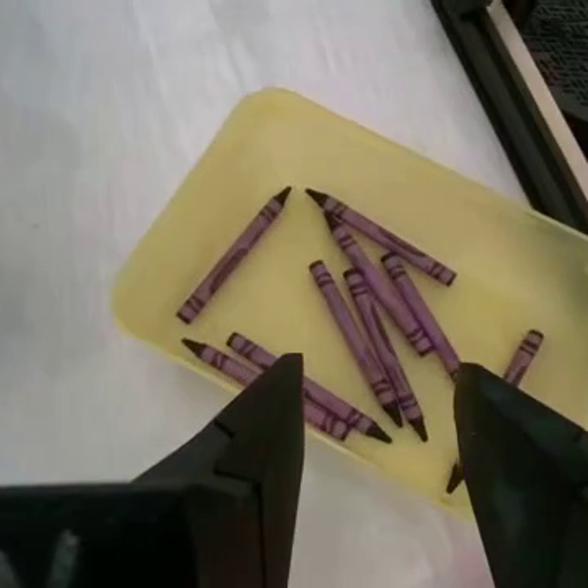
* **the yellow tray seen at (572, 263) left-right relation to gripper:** right
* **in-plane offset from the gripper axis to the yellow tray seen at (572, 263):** 11 centimeters right / 2 centimeters down
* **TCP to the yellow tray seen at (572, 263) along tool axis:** 16 centimeters
